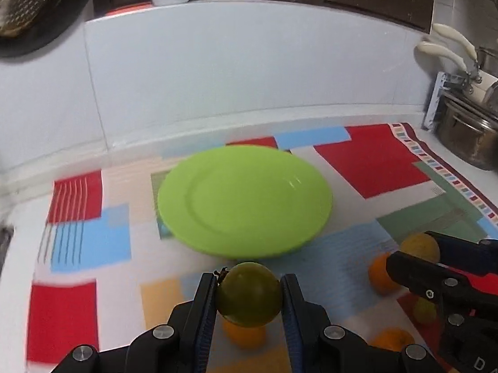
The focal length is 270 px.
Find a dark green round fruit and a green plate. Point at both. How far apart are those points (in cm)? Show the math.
Dark green round fruit: pixel (250, 292), depth ≈ 10.2 cm
Green plate: pixel (237, 202), depth ≈ 35.1 cm
Difference in the image plane ≈ 4.6 cm
Depth difference = 35.1 − 10.2 = 24.9 cm
Distance = √(difference in the image plane² + depth difference²) = √(4.6² + 24.9²) = 25.3 cm
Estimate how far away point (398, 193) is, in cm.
38.2
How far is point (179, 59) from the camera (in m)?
0.34
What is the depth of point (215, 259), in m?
0.29
